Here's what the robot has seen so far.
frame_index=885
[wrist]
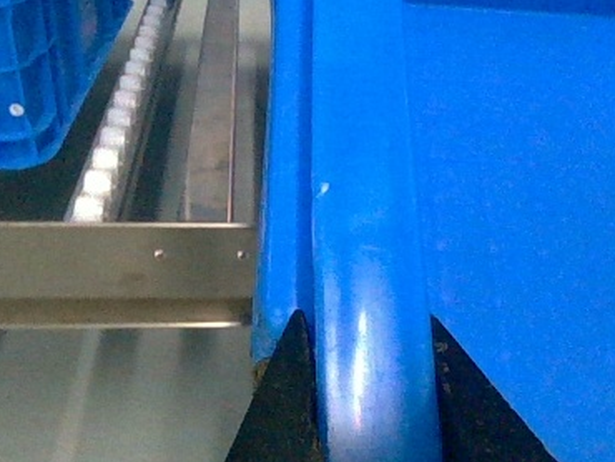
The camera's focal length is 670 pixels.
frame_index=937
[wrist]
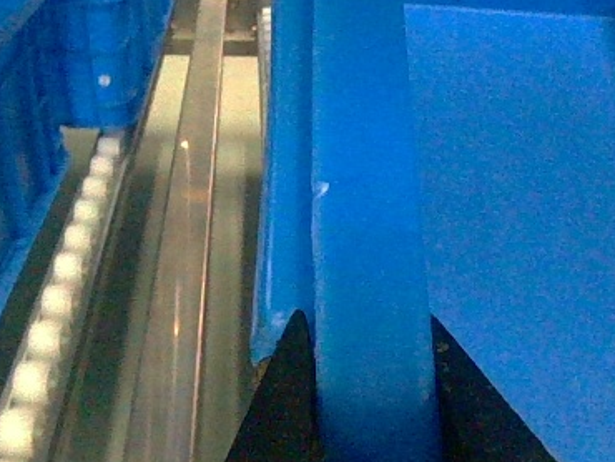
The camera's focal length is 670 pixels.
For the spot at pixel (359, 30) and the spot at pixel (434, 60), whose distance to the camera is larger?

spot at pixel (434, 60)

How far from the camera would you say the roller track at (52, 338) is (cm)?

44.1

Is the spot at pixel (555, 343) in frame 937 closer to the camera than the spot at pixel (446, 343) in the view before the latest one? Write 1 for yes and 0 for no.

0

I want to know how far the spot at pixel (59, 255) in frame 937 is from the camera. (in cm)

51.4

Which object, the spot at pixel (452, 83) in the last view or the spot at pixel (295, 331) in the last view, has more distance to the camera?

spot at pixel (452, 83) in the last view

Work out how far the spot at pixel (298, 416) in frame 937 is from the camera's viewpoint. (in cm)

7.7

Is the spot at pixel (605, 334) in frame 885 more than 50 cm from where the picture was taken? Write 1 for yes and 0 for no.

0

